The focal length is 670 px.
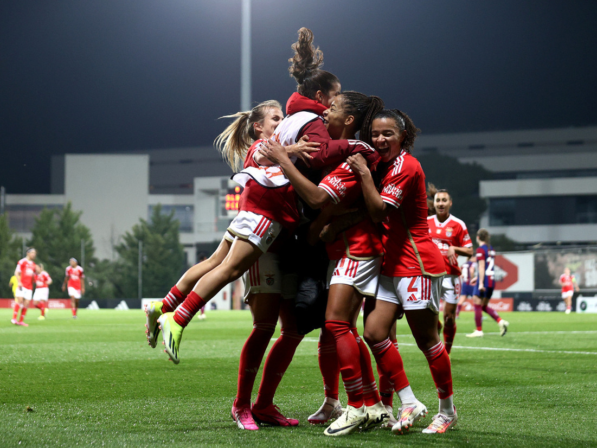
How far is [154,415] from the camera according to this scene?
4.52 m

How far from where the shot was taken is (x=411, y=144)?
432 cm

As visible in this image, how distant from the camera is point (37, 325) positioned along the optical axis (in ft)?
58.0

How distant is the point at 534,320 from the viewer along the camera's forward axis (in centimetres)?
2069

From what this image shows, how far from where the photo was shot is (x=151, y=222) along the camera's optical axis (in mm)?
69291

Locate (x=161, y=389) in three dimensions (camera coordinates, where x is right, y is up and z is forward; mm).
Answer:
(-1196, -1444, 5814)

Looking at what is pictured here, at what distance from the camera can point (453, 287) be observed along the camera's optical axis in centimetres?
806

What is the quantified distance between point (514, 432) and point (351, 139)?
2000mm

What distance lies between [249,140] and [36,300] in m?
21.6

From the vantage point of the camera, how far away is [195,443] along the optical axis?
3.54 m

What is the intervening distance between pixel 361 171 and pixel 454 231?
4848 millimetres

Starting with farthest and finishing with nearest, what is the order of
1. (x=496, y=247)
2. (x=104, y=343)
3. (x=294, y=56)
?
(x=496, y=247), (x=104, y=343), (x=294, y=56)

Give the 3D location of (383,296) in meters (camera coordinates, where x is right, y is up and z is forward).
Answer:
(0.51, -0.44, 4.02)

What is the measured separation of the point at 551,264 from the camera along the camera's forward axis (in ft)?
113

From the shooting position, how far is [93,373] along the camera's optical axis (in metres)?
6.95

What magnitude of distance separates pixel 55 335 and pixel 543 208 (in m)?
53.4

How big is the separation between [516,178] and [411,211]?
6217cm

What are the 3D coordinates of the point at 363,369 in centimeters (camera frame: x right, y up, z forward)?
(41, -92, 422)

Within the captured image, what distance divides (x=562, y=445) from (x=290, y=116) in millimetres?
2459

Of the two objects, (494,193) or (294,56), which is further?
(494,193)

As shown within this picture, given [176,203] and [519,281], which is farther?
[176,203]

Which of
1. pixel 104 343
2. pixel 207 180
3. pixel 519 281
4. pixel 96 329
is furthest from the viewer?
pixel 207 180
